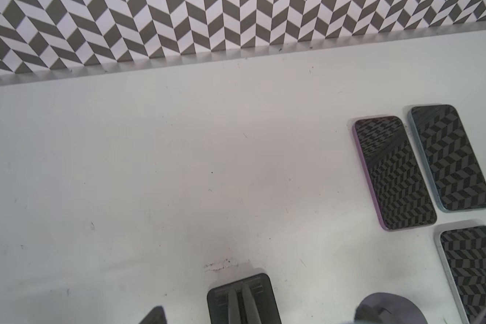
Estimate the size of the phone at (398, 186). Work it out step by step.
Actual size ≈ 14.4 cm
Opposite edges: (377, 117), (411, 227)
Size in pixels = √((411 - 377)² + (227 - 117)²) = 115 px
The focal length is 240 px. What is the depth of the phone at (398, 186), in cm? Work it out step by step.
Distance = focal length × actual size / size in pixels = 240 × 14.4 / 115 = 30.1 cm
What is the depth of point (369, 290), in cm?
27.8
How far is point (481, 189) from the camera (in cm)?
32.0
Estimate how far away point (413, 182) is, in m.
0.319
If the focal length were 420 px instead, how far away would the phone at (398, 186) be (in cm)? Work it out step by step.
Distance = focal length × actual size / size in pixels = 420 × 14.4 / 115 = 52.6 cm
